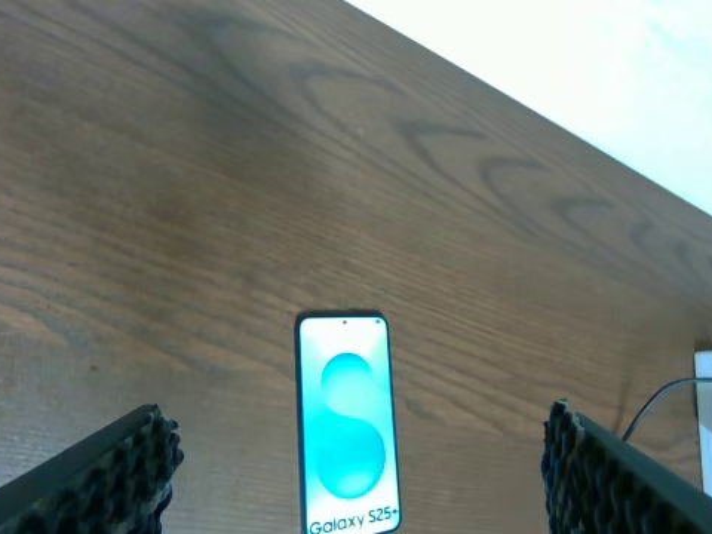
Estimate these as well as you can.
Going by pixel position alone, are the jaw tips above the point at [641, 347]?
No.
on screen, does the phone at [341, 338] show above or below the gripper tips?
The phone at [341, 338] appears above the gripper tips in the photo.
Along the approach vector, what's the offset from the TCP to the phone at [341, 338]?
That'd be 228 mm.
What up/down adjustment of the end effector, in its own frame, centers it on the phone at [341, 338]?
It's 133 mm down in the gripper's frame.
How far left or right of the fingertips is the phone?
Should be 17 mm left.
